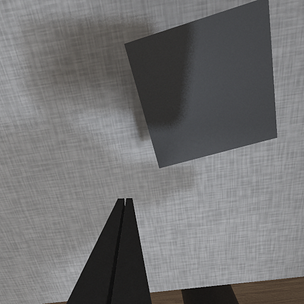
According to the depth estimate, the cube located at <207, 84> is 3.2 inches from the camera.
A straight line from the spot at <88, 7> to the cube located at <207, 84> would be 3.7 inches long.
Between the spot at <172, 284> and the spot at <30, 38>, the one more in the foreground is the spot at <30, 38>.
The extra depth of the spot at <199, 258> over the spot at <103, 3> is 2.7 inches.
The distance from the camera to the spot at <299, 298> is 51.5 inches.
